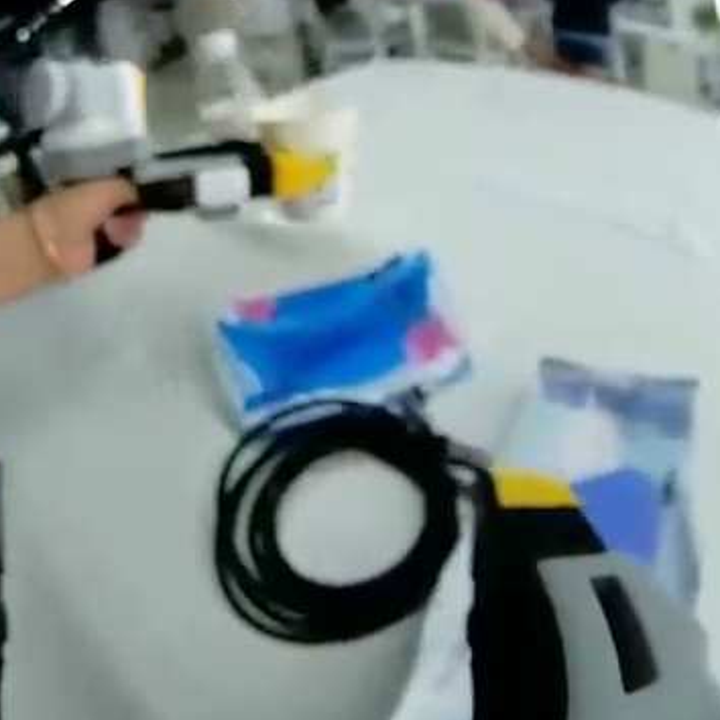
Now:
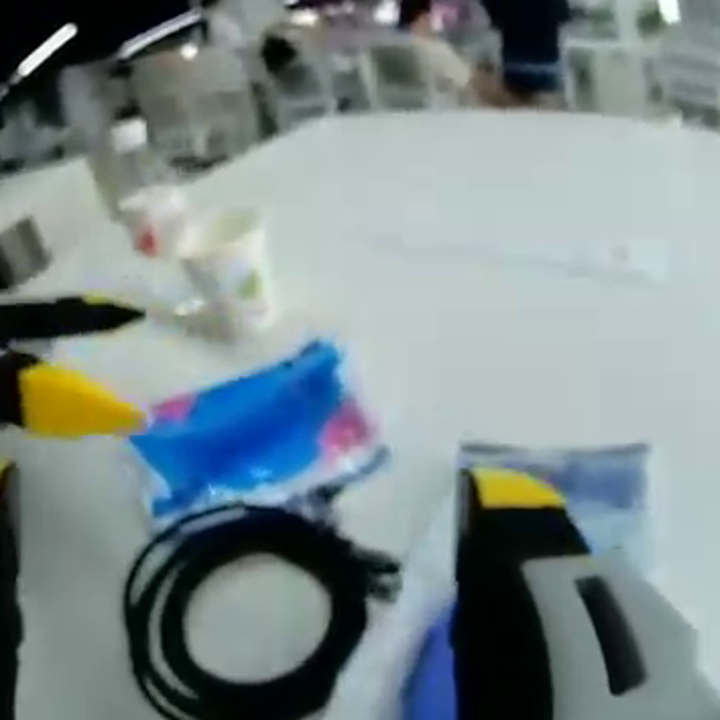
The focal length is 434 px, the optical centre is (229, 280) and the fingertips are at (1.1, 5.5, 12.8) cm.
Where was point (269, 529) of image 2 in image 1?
[363, 427]
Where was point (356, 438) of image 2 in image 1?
[443, 346]
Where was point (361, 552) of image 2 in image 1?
[458, 448]
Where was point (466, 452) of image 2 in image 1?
[546, 367]
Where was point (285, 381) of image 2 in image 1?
[370, 290]
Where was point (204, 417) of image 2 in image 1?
[291, 318]
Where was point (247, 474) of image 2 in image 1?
[336, 374]
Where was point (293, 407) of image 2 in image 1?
[380, 314]
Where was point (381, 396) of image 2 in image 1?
[463, 311]
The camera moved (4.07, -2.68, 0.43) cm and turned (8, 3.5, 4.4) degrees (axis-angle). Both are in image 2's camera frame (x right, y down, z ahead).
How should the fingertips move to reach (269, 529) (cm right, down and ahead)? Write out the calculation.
In image 1: (363, 427)
Lens distortion: too large to triangulate
Depth by eye ≈ 17.7 cm
Right of the camera ≈ 1.8 cm
Down from the camera ≈ 11.6 cm
From the fingertips = (right, down, depth) − fingertips = (1.8, 11.6, 17.7) − (1.1, 5.5, 12.8) = (0.7, 6.1, 4.9) cm
Between the fingers? no
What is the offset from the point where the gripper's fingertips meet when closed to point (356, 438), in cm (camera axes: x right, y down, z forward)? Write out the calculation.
In image 1: (443, 346)
Lens distortion: too large to triangulate
Depth by eye ≈ 21.5 cm
Right of the camera ≈ 6.8 cm
Down from the camera ≈ 8.5 cm
From the fingertips = (right, down, depth) − fingertips = (6.8, 8.5, 21.5) − (1.1, 5.5, 12.8) = (5.7, 3.0, 8.7) cm
Between the fingers? no
